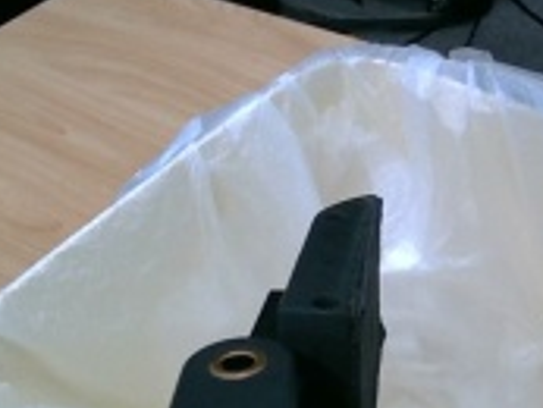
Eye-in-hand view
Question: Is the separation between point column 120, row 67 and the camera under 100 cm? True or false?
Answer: true

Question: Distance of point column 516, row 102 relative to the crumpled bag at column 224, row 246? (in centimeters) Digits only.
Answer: 10.0

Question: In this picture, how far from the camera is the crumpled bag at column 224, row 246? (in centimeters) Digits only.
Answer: 22.0

